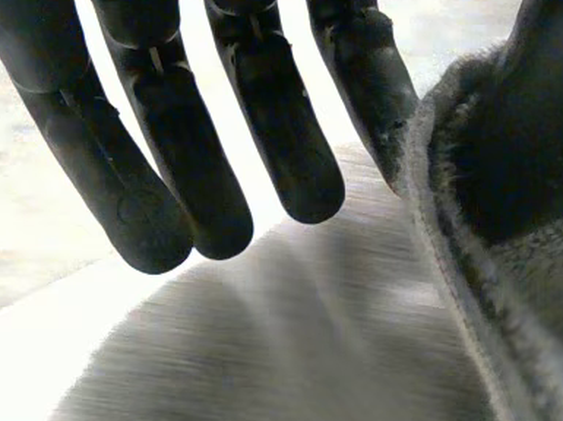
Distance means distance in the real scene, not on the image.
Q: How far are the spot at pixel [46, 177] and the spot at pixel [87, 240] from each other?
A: Around 0.081 metres.
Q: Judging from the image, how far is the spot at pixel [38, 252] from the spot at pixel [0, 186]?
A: 0.079 metres
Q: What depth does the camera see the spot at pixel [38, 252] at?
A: 0.641 metres.
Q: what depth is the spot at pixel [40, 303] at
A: I'd say 0.595 metres.
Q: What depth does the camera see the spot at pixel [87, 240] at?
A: Roughly 0.670 metres from the viewpoint.
